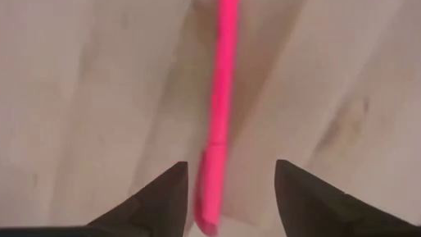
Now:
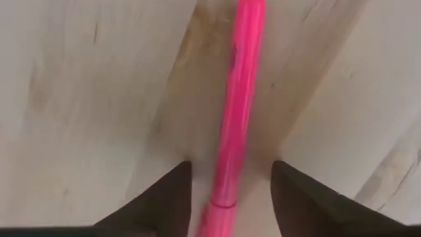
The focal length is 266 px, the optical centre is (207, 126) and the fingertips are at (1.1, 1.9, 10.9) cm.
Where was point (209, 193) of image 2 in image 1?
[205, 135]
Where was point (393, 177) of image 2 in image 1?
[348, 124]
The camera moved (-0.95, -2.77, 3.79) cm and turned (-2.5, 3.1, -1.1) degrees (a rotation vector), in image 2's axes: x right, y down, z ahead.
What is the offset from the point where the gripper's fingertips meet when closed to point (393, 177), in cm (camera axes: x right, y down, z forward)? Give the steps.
Match in image 1: (348, 124)
Lens distortion: small
Without the rotation = (348, 124) rotated by (2.5, -3.1, 1.1) degrees = (330, 115)
Disparity in x = 330 - 393 = -63 px
Pixels from centre = 330 - 207 = 123 px
Depth = (focal length · move right - pixels from centre · move ahead) / disparity = (266 · (-0.95) - 123 · 3.79) / (-63) = (-252.7 - 466.17) / (-63) = -718.87 / (-63) = 11.4 cm
Right of the camera = (x - centre x) · depth / focal length = (393 - 207) · 11.4 / 266 = 8.0 cm
Down from the camera = (y - centre y) · depth / focal length = (177 - 126) · 11.4 / 266 = 2.2 cm
From the fingertips = (right, down, depth) - fingertips = (8.0, 2.2, 11.4) - (1.1, 1.9, 10.9) = (6.9, 0.3, 0.5) cm
Between the fingers? no
